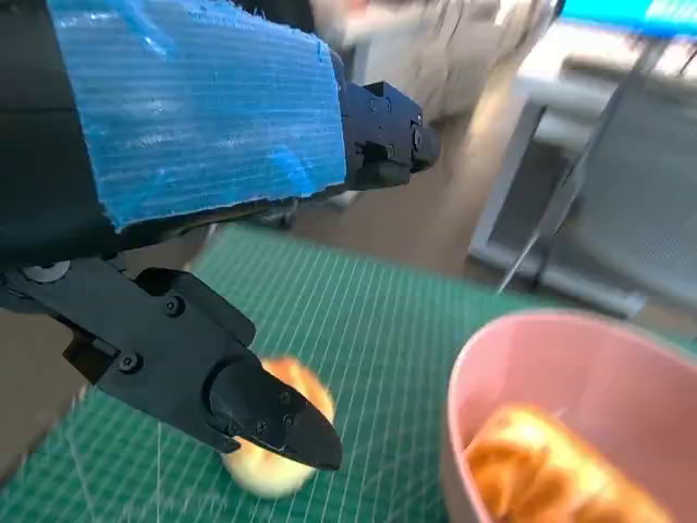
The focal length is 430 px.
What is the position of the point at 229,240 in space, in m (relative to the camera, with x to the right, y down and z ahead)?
(-0.118, -0.024, 0.429)

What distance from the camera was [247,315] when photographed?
0.356 m

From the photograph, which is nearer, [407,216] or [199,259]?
[199,259]

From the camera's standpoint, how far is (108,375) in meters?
0.071

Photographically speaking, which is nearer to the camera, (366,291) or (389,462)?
(389,462)

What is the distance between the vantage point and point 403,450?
0.927ft

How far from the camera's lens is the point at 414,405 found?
310 mm

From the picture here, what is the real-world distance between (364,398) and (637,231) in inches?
32.60

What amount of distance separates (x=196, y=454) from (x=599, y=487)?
0.224 metres

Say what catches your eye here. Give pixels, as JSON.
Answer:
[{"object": "pale bun", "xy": [277, 457]}]

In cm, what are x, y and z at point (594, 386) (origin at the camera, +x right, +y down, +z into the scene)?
(16.8, 8.3, 28.7)

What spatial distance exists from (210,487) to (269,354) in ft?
0.338

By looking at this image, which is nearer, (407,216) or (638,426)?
(638,426)

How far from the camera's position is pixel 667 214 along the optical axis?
2.717 ft

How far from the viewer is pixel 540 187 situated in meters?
1.190

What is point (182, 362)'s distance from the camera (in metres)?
0.080

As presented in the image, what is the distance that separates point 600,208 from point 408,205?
90.2 cm

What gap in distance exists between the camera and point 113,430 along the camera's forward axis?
26.5 cm
